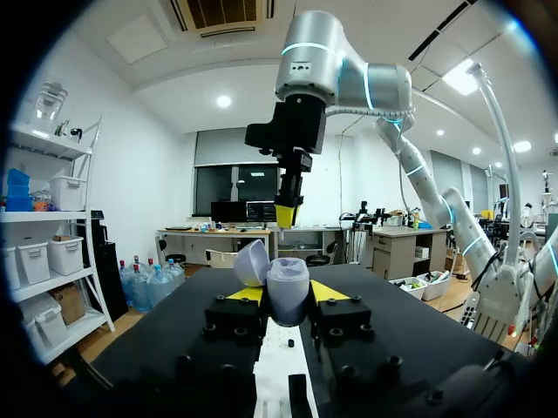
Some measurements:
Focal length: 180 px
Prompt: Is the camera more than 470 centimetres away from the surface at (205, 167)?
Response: Nope.

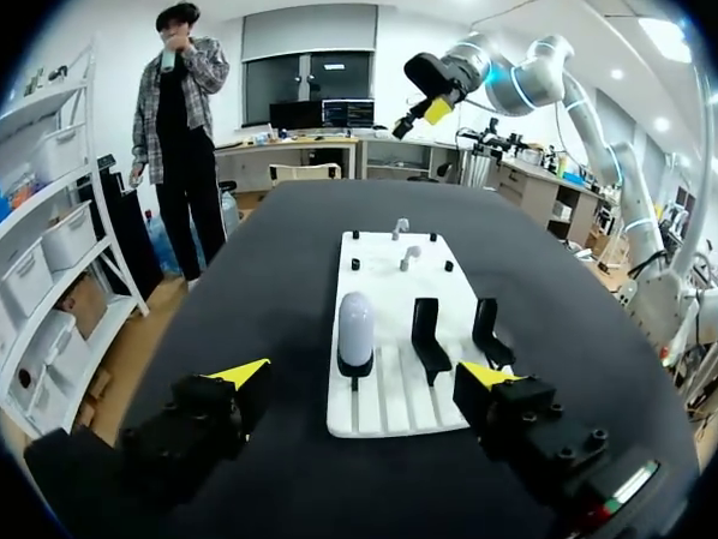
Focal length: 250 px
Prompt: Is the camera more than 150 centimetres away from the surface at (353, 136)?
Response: Yep.

